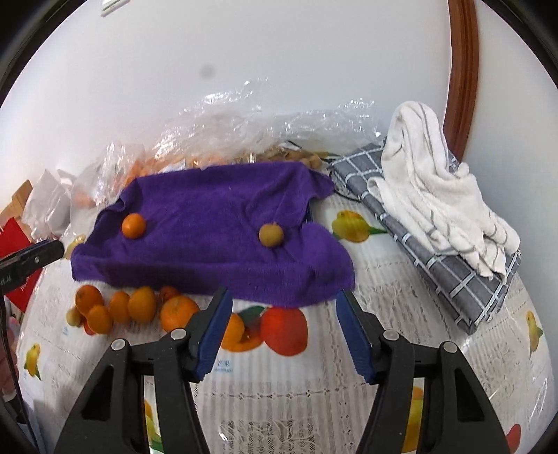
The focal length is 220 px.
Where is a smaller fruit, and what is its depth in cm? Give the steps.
Position in the image: (271, 235)
Edge pixels: (258, 238), (283, 232)
Apparent size = sqrt((283 - 258)^2 + (238 - 232)^2) = 26 px
Real size ≈ 2.9 cm
Distance = focal length * real size / apparent size = 220 * 2.9 / 26 = 24.5 cm
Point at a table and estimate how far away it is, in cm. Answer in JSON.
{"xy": [314, 391], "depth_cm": 14.0}
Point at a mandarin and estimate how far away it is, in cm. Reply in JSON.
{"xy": [133, 226], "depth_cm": 25.4}
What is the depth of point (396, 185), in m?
0.24
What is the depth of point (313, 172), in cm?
33.0
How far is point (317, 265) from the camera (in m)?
0.19
